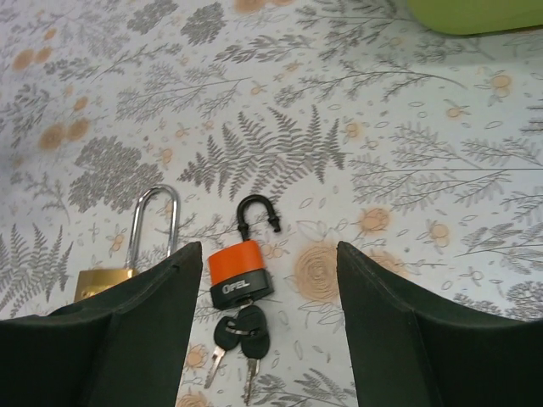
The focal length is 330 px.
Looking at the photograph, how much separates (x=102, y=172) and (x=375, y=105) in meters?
0.284

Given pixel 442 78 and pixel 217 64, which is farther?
pixel 217 64

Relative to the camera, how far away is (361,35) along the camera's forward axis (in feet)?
1.020

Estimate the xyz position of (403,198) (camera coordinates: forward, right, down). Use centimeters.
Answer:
(24.9, 9.9, -0.6)

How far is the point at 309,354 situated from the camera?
0.233 m

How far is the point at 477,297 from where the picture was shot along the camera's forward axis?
21.4 cm

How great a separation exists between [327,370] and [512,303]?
12.6 cm

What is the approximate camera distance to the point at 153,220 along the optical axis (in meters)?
0.313

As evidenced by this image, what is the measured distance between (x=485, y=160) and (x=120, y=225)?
0.319 meters

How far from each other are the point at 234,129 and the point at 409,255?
192mm

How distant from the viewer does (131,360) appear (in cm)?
7.6

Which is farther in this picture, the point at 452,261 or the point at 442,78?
the point at 442,78

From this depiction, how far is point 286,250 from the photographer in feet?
0.866

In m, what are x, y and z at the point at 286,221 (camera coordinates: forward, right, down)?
(0.272, 0.012, 0.012)

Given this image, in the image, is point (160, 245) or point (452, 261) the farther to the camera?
point (160, 245)

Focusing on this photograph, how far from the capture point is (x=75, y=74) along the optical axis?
431 mm

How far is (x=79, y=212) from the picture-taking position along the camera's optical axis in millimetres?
346

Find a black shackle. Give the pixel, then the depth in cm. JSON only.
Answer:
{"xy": [240, 215], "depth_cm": 27.7}
